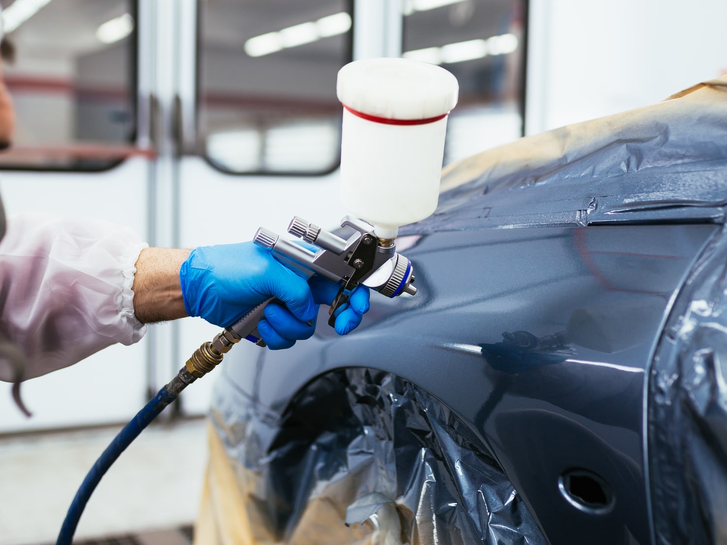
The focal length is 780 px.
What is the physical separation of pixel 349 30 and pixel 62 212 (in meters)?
1.52

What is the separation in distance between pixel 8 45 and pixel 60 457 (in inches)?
103

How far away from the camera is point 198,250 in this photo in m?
1.36

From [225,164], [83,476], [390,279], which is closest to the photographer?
[390,279]

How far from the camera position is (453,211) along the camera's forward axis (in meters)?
1.27

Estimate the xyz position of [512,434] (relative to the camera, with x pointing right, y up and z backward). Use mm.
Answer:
(167, -182, -870)

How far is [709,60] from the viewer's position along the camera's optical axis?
389 centimetres

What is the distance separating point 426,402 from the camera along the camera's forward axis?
104 cm

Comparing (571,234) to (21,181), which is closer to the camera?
(571,234)

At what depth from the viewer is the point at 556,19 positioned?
13.1 feet

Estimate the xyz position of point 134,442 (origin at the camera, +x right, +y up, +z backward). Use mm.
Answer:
(-987, -736, -3448)

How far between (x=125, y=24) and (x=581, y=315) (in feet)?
10.1

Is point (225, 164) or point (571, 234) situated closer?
point (571, 234)

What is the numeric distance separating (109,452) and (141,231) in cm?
234

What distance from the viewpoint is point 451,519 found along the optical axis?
1.04 m

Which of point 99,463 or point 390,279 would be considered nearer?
point 390,279

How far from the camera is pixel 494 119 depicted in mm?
4468

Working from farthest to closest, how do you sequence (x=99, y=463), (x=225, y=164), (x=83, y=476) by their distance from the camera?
(x=225, y=164) > (x=83, y=476) > (x=99, y=463)

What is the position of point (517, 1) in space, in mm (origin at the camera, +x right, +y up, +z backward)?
(829, 1456, -4176)

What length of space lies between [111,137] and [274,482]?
8.54ft

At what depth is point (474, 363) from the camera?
3.05ft

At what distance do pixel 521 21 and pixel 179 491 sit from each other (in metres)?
2.86

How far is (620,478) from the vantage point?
760 millimetres
